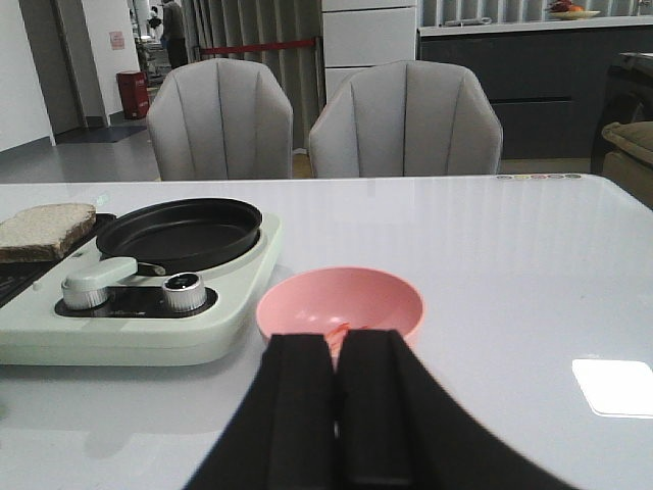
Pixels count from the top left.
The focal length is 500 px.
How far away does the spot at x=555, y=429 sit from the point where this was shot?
13.6 in
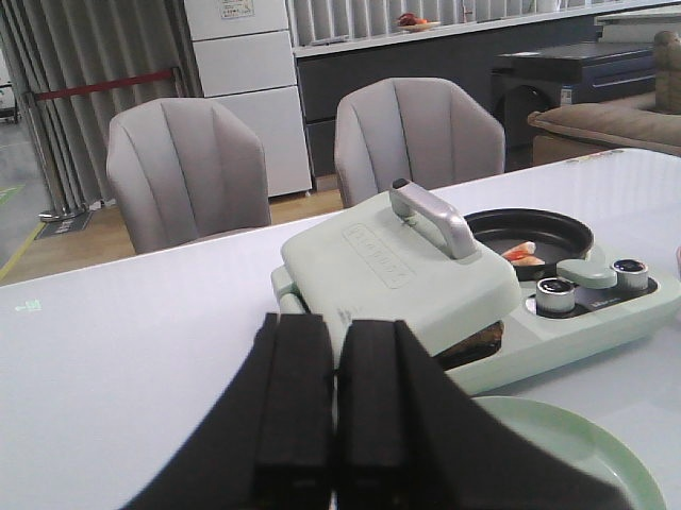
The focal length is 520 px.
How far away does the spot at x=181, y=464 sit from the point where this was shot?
2.7 in
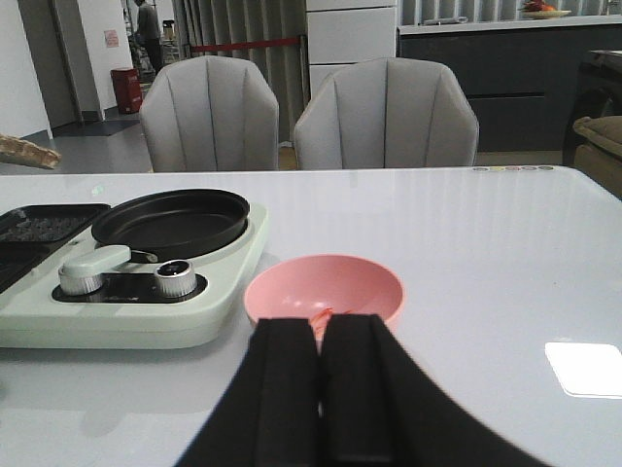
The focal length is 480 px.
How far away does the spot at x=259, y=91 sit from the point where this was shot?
67.6 in
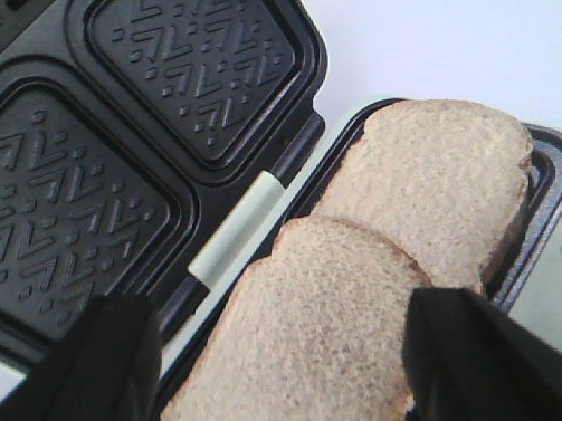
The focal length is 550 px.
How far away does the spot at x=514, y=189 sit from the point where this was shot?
10.3 in
